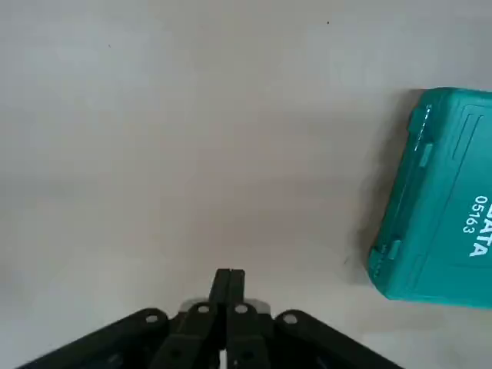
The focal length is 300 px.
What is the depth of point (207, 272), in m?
0.53
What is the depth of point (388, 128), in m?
0.47
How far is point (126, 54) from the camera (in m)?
0.40
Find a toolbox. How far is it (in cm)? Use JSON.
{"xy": [431, 254], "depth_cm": 47.4}
